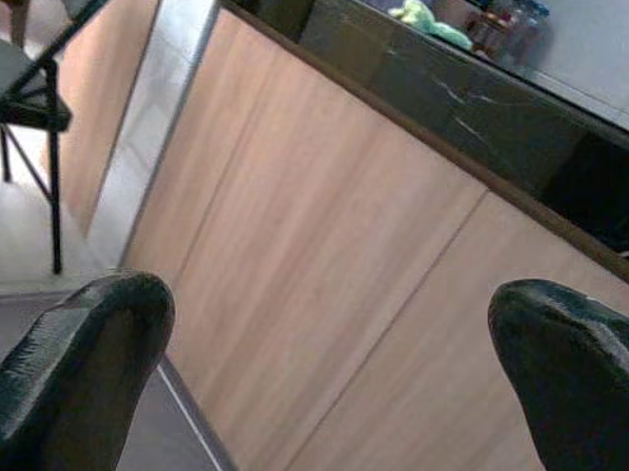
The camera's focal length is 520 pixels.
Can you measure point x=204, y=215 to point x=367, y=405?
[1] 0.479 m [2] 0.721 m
1
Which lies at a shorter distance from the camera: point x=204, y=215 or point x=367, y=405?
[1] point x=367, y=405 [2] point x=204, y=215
1
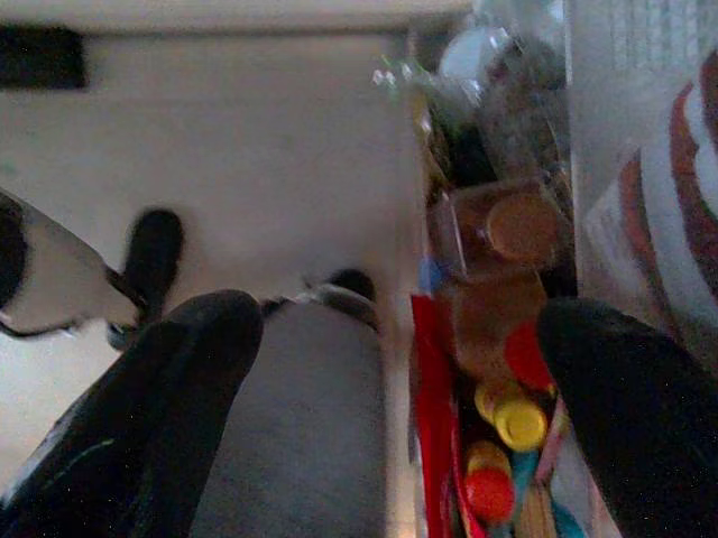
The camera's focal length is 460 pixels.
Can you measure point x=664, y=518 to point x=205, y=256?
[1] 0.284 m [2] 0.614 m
2
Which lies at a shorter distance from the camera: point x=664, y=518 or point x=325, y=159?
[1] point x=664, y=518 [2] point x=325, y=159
1
